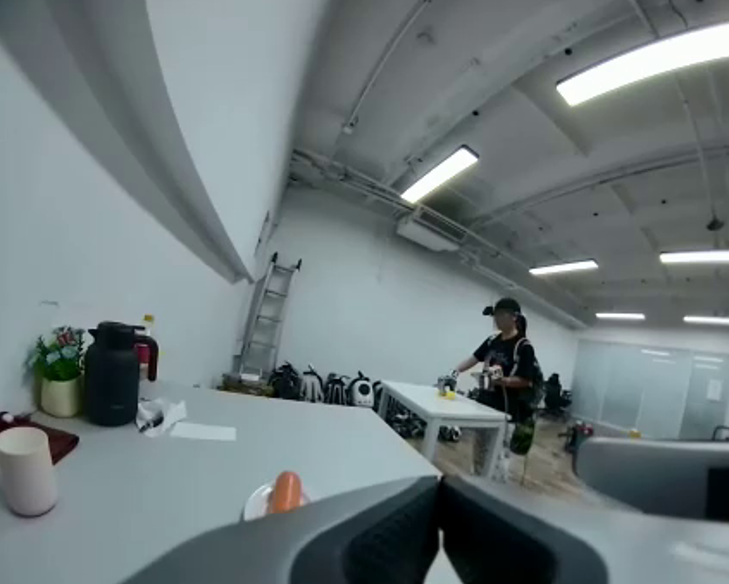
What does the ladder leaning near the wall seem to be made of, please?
Metal, by the look of it.
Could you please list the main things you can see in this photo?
I can see a cup, a dark jug, a potted plant, a plate with an orange item on it, tables, a ladder, some backpacks and a person in a cap.
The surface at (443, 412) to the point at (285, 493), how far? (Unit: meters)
~0.99 m.
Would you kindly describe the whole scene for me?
This is a wide-angle view of a bright indoor workspace with white walls, an exposed ceiling and long strip lights. A light-coloured table with several household items on it is in the foreground, with dark gripper jaws at the bottom edge. Farther back, someone wearing a cap and dark clothes stands at a white table, and a row of bags sits along the wall.
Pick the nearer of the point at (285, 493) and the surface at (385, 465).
The point at (285, 493).
